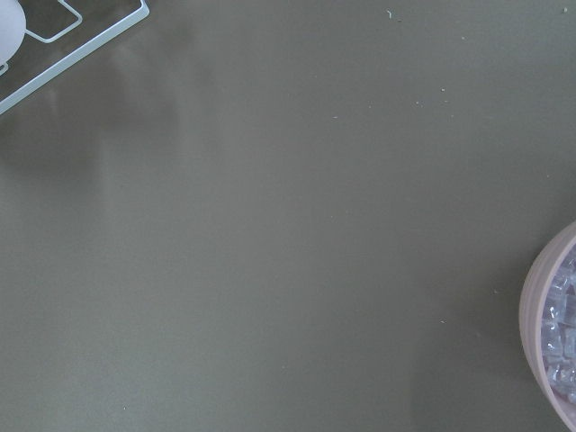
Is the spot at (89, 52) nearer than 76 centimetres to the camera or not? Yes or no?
Yes
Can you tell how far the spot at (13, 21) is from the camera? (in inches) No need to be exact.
It's about 13 inches away.
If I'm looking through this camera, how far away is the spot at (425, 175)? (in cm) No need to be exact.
Roughly 38 centimetres from the viewpoint.
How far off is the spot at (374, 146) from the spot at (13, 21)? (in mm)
Roughly 312 millimetres in a straight line.
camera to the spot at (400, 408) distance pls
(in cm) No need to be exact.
39 centimetres.
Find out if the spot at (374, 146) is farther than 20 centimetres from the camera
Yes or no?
Yes
